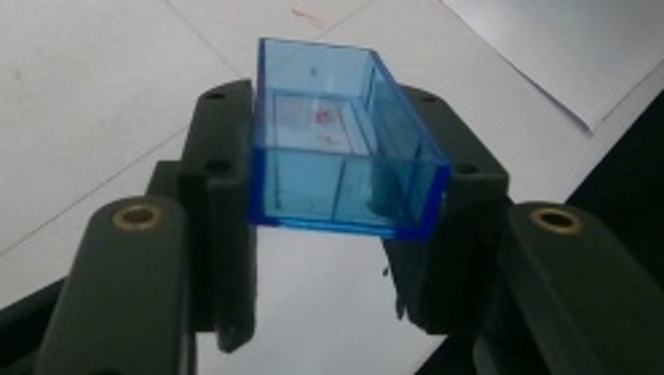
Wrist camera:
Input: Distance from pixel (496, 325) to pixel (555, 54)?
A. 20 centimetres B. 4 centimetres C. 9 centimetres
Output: A.
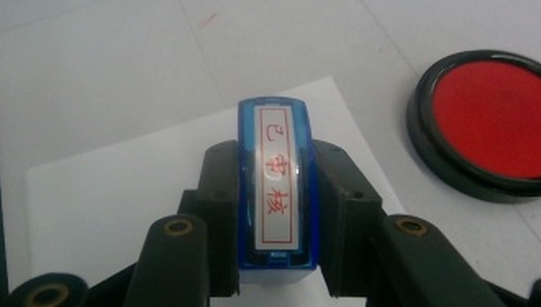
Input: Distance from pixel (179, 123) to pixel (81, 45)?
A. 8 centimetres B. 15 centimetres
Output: A.
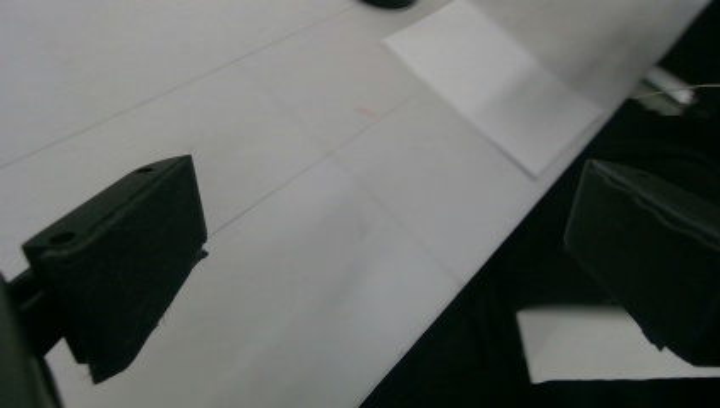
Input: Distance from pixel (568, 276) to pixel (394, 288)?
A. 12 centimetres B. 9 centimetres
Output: A.
